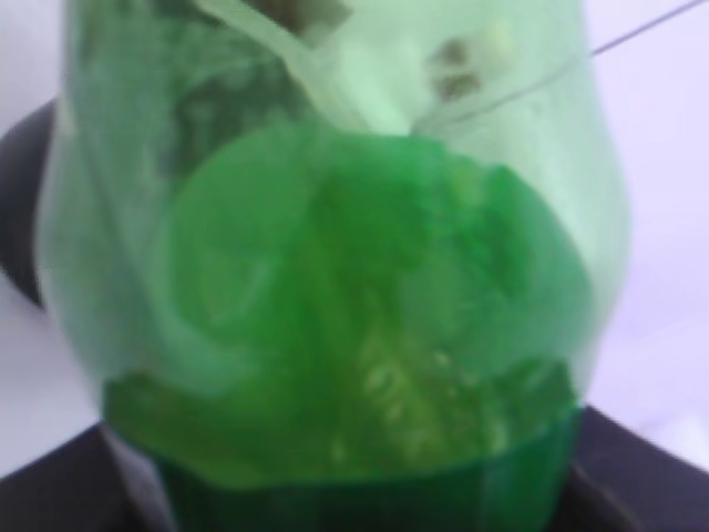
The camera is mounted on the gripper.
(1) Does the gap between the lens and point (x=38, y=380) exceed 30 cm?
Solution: Nope
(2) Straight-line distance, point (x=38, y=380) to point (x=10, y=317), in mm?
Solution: 20 mm
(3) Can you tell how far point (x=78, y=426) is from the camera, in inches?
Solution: 6.3 in
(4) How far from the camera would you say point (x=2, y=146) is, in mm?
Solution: 168 mm
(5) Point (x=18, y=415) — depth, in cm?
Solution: 14.9 cm
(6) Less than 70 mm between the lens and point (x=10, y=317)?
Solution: Nope
